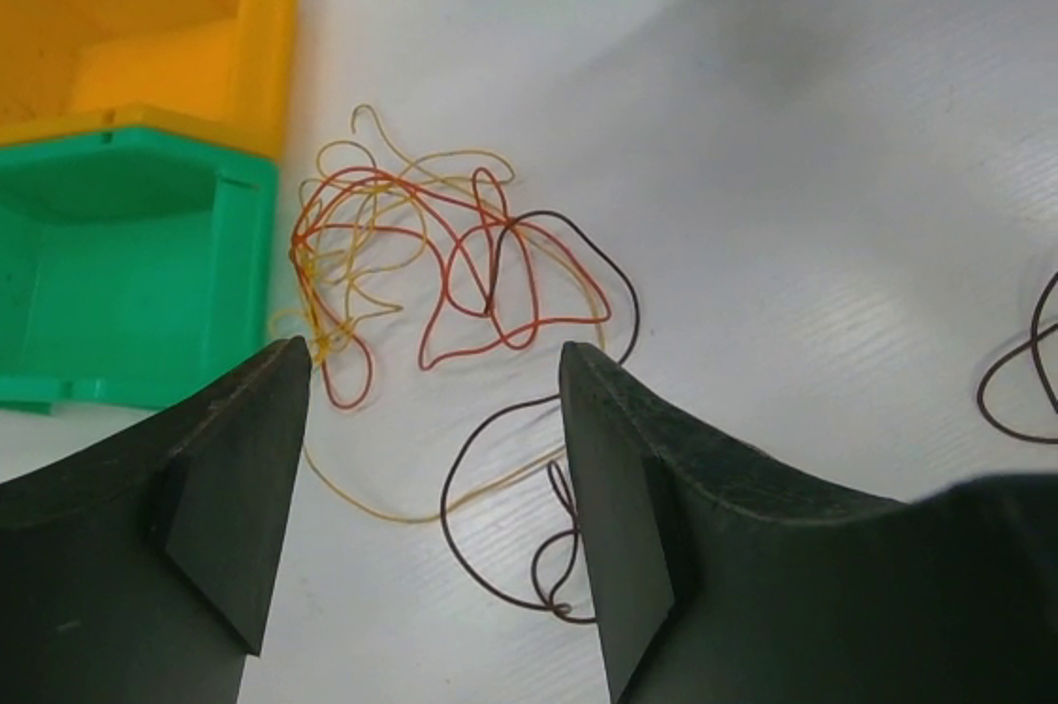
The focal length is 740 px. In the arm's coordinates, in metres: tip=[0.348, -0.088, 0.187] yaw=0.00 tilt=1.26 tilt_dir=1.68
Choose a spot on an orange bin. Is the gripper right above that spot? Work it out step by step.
Orange bin: pixel (100, 17)
Spot straight below the gripper: (584, 448)
Offset right in the image ≈ -0.261 m
Offset up in the image ≈ 0.255 m
Image right, in the arm's axes = (cos(yaw), sin(yaw)) = (cos(0.00), sin(0.00)) = (1.000, 0.000)
Image up, in the arm's axes = (-sin(yaw), cos(yaw)) = (0.000, 1.000)
Move = offset right * image right + offset up * image up = -0.261 * (1.000, 0.000) + 0.255 * (0.000, 1.000) = (-0.261, 0.255) m
Goal = tip + move = (0.348, -0.088) + (-0.261, 0.255) = (0.087, 0.167) m
Length of the move = sqrt((-0.261)^2 + 0.255^2) = 0.365 m
Lined up (within 0.02 m)? 0.365 >= 0.02, so no
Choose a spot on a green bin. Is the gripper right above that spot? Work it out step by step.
Green bin: pixel (42, 264)
Spot straight below the gripper: (584, 448)
Offset right in the image ≈ -0.302 m
Offset up in the image ≈ 0.115 m
Image right, in the arm's axes = (cos(yaw), sin(yaw)) = (cos(0.00), sin(0.00)) = (1.000, 0.000)
Image up, in the arm's axes = (-sin(yaw), cos(yaw)) = (0.000, 1.000)
Move = offset right * image right + offset up * image up = -0.302 * (1.000, 0.000) + 0.115 * (0.000, 1.000) = (-0.302, 0.115) m
Goal = tip + move = (0.348, -0.088) + (-0.302, 0.115) = (0.046, 0.027) m
Length of the move = sqrt((-0.302)^2 + 0.115^2) = 0.323 m
Lined up (within 0.02 m)? 0.323 >= 0.02, so no
